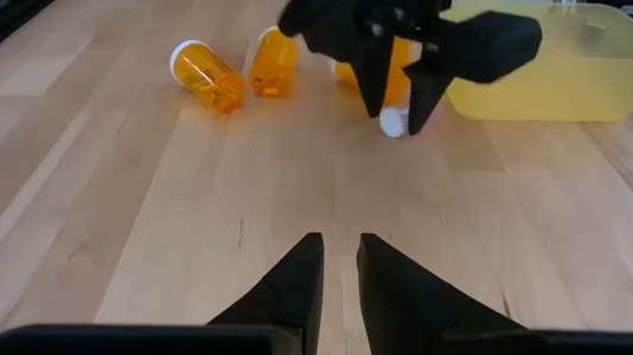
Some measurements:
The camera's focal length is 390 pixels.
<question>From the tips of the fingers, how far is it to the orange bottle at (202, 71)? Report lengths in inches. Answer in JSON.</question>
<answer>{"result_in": 11.4}</answer>
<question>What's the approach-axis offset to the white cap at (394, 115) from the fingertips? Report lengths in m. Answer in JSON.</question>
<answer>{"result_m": 0.240}</answer>
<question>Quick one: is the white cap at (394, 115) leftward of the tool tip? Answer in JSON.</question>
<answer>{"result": false}</answer>
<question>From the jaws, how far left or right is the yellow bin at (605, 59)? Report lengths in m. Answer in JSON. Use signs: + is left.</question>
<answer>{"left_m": -0.236}</answer>
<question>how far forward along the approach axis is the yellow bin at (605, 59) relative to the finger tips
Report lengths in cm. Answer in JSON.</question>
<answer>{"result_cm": 23.7}</answer>
